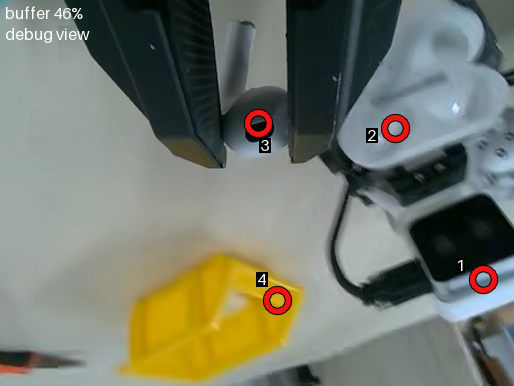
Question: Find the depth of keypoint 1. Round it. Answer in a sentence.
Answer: Looking through the camera, keypoint 1 is about 18 centimetres away.

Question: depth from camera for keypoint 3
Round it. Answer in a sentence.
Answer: Keypoint 3 appears at a camera distance of 10 centimetres.

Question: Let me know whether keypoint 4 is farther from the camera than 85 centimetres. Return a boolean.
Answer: false

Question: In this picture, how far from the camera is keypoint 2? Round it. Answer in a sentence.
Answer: Relative to the camera, keypoint 2 sits at a depth of 13 centimetres.

